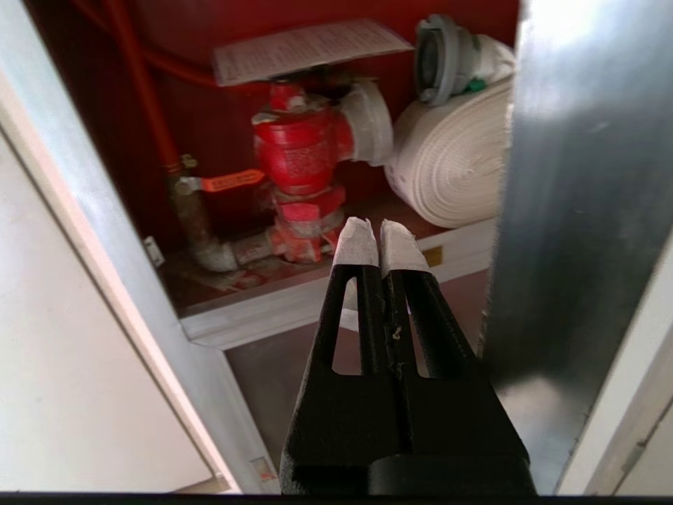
The inspection card at [307, 49] lies at roughly 48.0 centimetres from the camera.
Along the camera's viewing axis, the surface at [266, 137] is 53.0 centimetres out.
The segment joining the surface at [628, 485] and the inspection card at [307, 49] has a length of 101.7 centimetres.
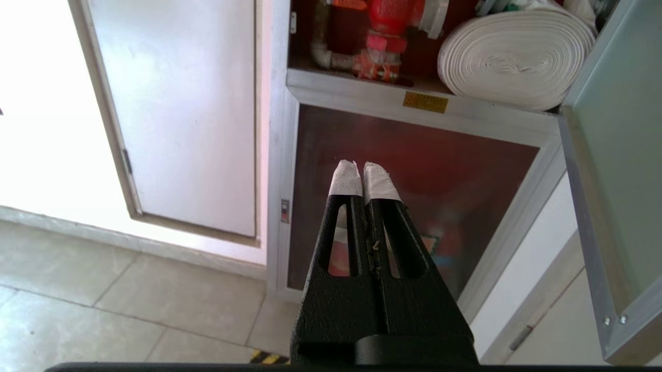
The surface at [251, 276] lies at roughly 143.8 centimetres from the camera.
Along the camera's viewing axis, the valve at [386, 20] is 69.8 centimetres out.
The segment joining the surface at [53, 209] and the valve at [386, 20] has a length of 159.9 centimetres.
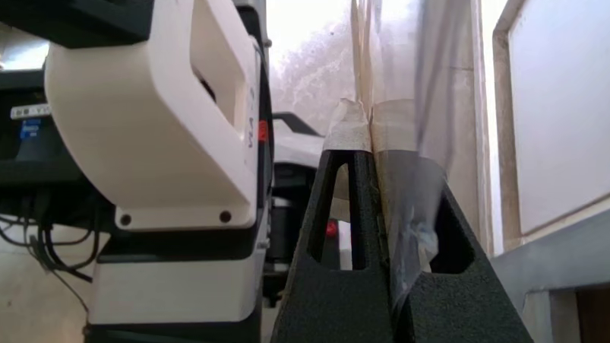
The surface at [147, 116] lies at roughly 28.3 centimetres from the camera.
Along the camera's viewing axis, the surface at [160, 185] is 39.5 centimetres out.
The segment joining the surface at [194, 179] and the surface at [251, 327] has a length of 14.2 centimetres.
